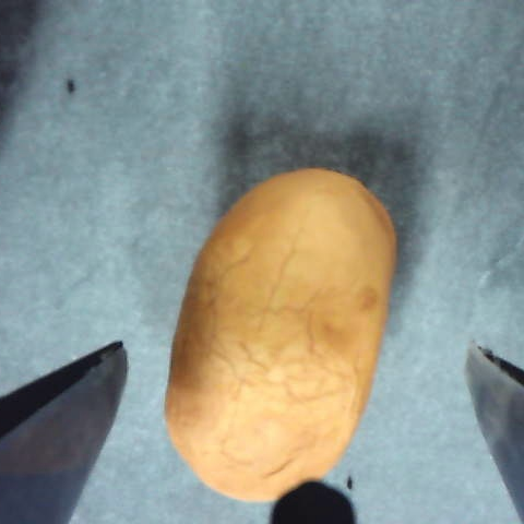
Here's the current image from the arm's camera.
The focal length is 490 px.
(1) How far is the potato displaced sideways from the gripper fingers, in inches?
Solution: left 0.2 inches
